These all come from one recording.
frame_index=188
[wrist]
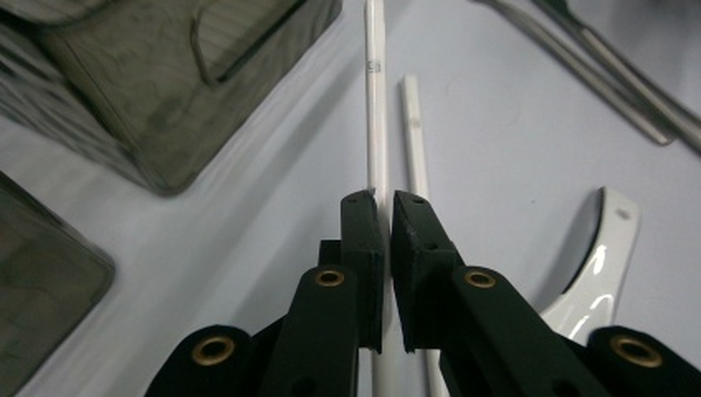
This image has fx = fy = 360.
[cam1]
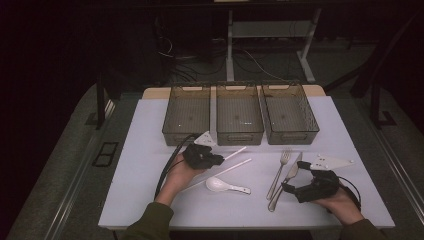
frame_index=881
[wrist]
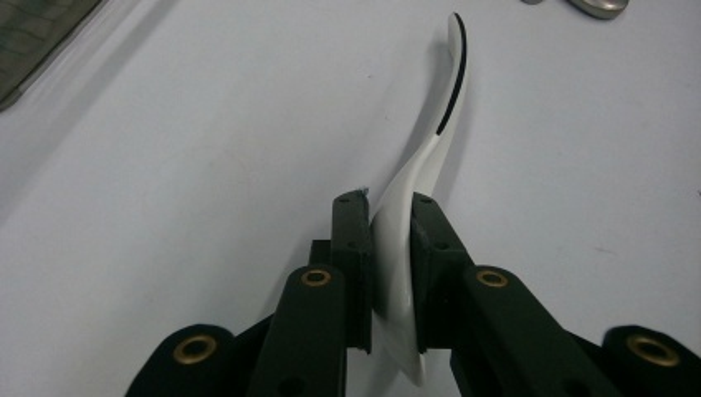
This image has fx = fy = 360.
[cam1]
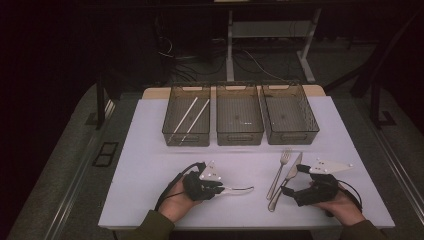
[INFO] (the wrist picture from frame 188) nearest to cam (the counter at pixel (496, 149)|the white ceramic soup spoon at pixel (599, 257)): The white ceramic soup spoon.
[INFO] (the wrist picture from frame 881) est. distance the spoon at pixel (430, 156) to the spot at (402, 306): 2.4 inches.
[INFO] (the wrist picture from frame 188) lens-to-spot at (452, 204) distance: 6.1 inches.
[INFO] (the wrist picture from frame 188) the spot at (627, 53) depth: 8.5 inches.
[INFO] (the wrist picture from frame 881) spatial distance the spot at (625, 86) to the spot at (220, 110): 6.6 inches.
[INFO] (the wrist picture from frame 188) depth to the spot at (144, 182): 5.4 inches.
